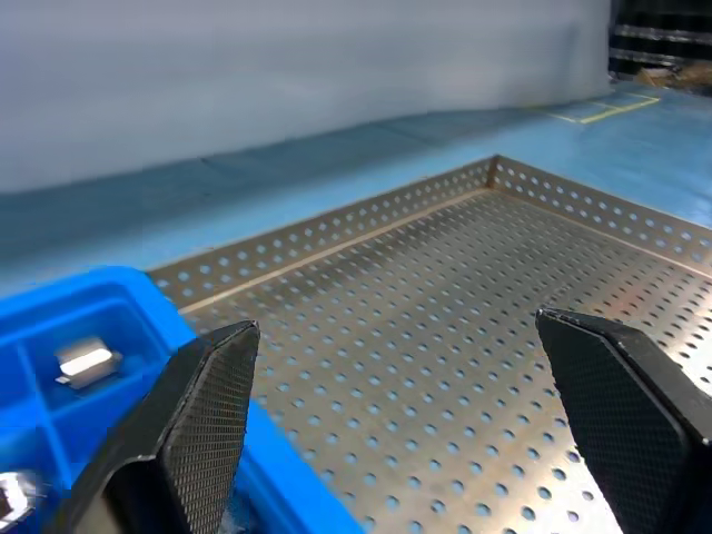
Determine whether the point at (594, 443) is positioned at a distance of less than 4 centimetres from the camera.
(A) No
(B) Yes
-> A
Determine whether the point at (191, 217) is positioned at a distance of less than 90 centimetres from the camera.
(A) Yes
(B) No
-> A
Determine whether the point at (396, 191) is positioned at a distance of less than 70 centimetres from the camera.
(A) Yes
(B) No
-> A
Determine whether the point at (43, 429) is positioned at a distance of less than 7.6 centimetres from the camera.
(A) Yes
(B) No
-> B
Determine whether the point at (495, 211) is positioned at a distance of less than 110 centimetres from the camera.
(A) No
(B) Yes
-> B
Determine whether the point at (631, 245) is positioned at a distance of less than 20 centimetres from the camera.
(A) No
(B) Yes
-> A
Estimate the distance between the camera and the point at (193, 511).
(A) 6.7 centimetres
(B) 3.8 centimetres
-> A
